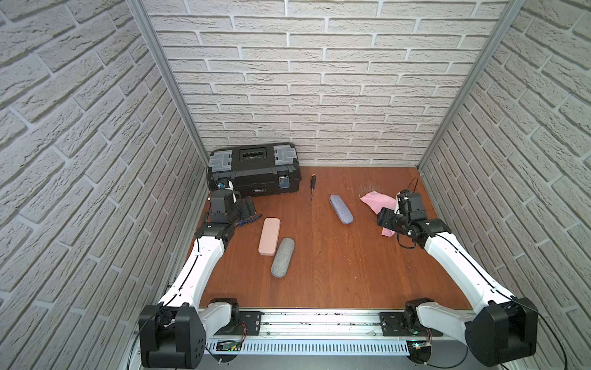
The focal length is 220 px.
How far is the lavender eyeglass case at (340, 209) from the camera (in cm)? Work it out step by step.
Endpoints: (331, 194), (350, 224)
Real size ≈ 16.3 cm
Apparent size = √((350 − 331)² + (224 − 194)²) = 36 px
Depth = focal length × real size ÷ apparent size = 220 × 16.3 ÷ 36 = 99.6 cm
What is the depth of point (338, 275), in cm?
86.2
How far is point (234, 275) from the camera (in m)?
0.86
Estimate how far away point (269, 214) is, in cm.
103.1
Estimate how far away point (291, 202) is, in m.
1.08
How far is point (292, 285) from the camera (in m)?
0.84
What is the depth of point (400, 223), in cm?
68.5
